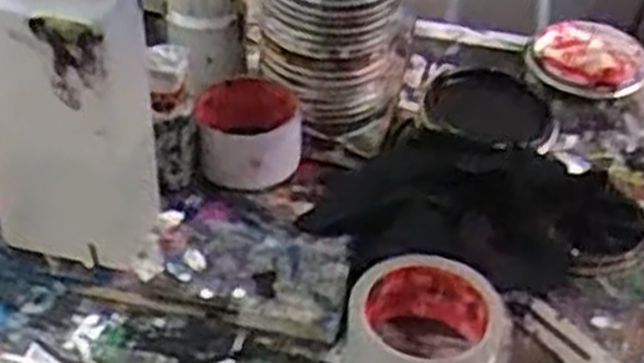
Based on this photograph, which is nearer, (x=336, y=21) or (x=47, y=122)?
(x=47, y=122)

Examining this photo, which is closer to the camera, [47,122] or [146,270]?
[47,122]

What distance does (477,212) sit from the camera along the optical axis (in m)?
0.706

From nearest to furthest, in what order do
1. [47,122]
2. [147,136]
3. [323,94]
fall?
[47,122] → [147,136] → [323,94]

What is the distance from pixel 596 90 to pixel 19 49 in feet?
1.679

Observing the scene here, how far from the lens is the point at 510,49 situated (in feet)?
3.056

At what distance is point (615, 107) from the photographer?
860 mm

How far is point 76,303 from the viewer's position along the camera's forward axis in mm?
659

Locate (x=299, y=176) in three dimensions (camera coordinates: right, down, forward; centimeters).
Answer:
(-1.7, -0.4, 73.1)

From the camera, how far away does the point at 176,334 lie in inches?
25.11

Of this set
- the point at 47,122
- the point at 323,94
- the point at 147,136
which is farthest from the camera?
the point at 323,94

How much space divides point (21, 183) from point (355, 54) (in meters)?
0.263

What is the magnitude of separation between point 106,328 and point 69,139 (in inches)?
5.07

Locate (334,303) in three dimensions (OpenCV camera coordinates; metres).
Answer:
(0.008, 0.080, 0.652)

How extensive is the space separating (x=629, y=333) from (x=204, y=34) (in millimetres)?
385

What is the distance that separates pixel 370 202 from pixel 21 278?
24.7cm

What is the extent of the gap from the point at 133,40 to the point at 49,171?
0.336 ft

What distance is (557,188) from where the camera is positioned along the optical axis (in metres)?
0.724

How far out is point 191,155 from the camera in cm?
70.9

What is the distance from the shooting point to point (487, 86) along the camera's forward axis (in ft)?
2.649

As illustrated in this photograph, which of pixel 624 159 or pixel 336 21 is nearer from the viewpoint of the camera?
pixel 336 21

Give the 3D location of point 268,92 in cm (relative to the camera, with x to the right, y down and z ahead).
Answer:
(-4.2, -6.8, 76.4)

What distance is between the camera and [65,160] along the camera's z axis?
0.617 metres
